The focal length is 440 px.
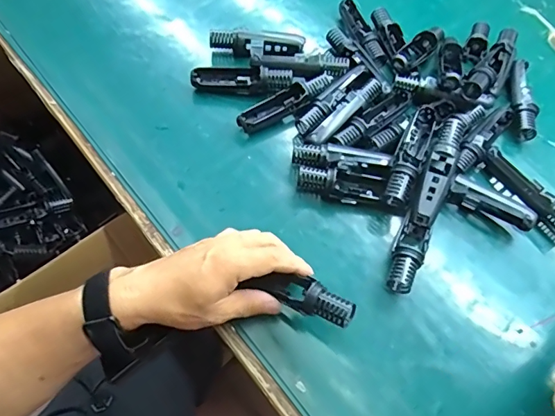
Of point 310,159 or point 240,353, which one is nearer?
point 240,353

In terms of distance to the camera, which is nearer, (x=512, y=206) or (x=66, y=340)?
(x=66, y=340)

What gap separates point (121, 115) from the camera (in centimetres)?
53.2

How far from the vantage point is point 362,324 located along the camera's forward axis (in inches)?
16.55

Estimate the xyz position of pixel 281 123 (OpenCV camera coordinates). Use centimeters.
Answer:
(0.4, -10.1, 52.3)

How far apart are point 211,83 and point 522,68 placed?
39.3 cm

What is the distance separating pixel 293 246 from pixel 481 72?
0.304 m

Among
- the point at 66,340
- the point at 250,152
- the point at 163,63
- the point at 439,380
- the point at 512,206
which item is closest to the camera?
the point at 66,340

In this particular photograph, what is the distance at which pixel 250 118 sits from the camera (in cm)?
51.9

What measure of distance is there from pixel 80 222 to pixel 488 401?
615 mm

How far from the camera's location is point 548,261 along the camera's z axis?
1.496 ft

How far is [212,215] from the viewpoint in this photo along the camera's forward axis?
0.462 m

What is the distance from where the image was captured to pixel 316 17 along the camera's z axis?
0.620m

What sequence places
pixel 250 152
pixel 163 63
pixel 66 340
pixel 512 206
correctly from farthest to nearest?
1. pixel 163 63
2. pixel 250 152
3. pixel 512 206
4. pixel 66 340

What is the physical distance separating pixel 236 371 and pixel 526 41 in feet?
2.966

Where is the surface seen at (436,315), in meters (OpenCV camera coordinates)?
(0.153, 0.103, 0.422)

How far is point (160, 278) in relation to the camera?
36.2 centimetres

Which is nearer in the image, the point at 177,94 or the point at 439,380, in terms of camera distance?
the point at 439,380

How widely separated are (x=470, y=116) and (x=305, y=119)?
0.636ft

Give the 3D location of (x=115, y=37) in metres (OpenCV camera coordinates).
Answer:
(-0.220, -0.231, 0.597)

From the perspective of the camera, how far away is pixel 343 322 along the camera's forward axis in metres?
0.368

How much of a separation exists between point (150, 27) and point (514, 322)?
56.2cm

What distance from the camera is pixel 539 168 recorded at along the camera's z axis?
1.686ft
